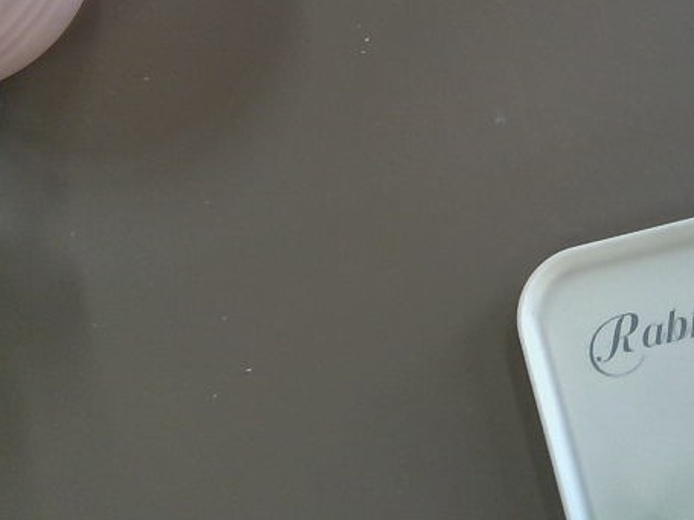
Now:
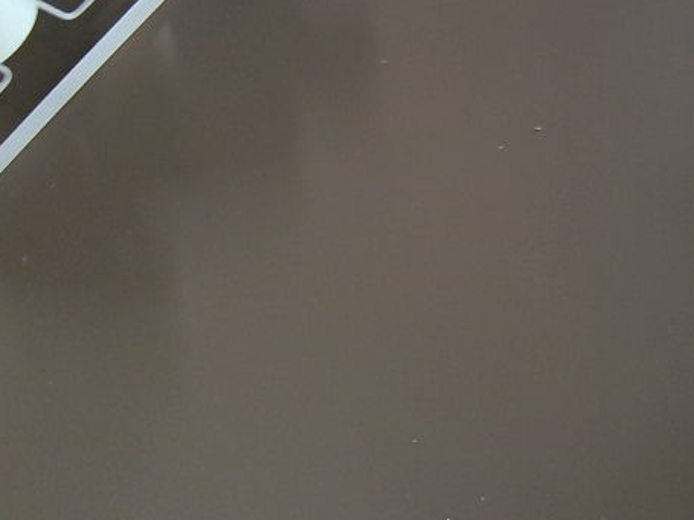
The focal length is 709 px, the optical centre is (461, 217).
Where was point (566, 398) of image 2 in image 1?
out of view
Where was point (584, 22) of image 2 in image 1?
[281, 249]
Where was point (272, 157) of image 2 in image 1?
[1, 440]
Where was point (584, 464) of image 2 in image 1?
out of view
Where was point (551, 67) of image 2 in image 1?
[254, 302]
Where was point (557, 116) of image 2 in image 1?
[265, 352]
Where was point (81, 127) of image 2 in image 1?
out of view
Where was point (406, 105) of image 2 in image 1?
[120, 365]
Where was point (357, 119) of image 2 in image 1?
[76, 387]
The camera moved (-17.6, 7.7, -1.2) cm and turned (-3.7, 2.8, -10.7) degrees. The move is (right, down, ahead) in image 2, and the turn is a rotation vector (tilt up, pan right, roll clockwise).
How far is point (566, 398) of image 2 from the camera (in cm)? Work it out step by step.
Same point in image 1: out of view, so can't triangulate
Estimated depth ≈ 35.3 cm
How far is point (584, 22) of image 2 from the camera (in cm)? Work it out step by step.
Same point in image 1: (281, 249)
Lens distortion: small
Without the rotation = (281, 249) rotated by (3.7, -2.8, 10.7) degrees = (245, 166)
Parallax in x = 245 - 584 = -339 px
Pixels from centre = 245 - 461 = -216 px
Depth = (focal length * move right - pixels from centre * move ahead) / parallax = (709 * (-17.6) - (-216) * (-1.2)) / (-339) = (-12478.4 - 259.2) / (-339) = -12737.6 / (-339) = 37.6 cm
